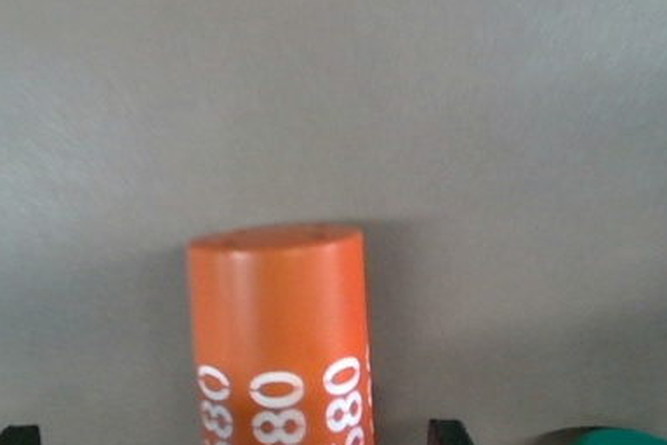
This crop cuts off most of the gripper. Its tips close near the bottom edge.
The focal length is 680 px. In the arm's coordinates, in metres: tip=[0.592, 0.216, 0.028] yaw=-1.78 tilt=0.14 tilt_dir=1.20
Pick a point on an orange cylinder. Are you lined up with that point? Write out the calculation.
Orange cylinder: at (282, 414)
Spot straight below the gripper: (237, 439)
Offset right in the picture ~ 0.012 m
Offset up in the picture ~ 0.008 m
Picture right, in the arm's axes = (cos(yaw), sin(yaw)) = (cos(-1.78), sin(-1.78)) = (-0.208, -0.978)
Picture up, in the arm's axes = (-sin(yaw), cos(yaw)) = (0.978, -0.208)
Move = offset right * picture right + offset up * picture up = 0.012 * (-0.208, -0.978) + 0.008 * (0.978, -0.208) = (0.005, -0.013) m
Goal = tip + move = (0.592, 0.216) + (0.005, -0.013) = (0.597, 0.203) m
Length of the move = sqrt(0.005**2 + (-0.013)**2) = 0.014 m
Lined up (within 0.02 m)? 0.014 < 0.02, so yes
